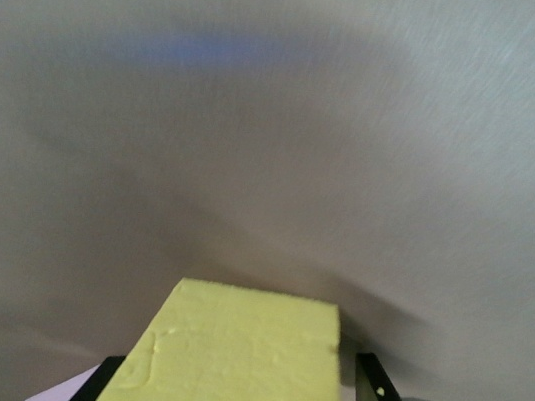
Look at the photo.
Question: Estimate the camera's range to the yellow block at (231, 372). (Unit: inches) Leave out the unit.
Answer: 4.0

